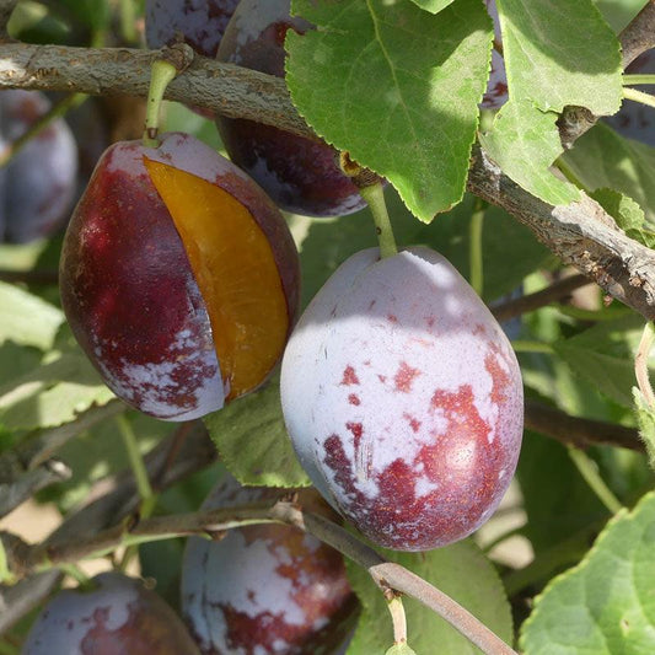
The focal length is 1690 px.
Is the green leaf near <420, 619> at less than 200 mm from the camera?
No.
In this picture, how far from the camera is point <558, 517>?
Close to 45.3 cm.
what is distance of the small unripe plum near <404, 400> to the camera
Its depth is about 27.1 cm.
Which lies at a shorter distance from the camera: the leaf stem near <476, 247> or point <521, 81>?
The closer one is point <521, 81>.
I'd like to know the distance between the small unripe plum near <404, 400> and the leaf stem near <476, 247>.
Approximately 8.8 cm.
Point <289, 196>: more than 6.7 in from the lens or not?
Yes.
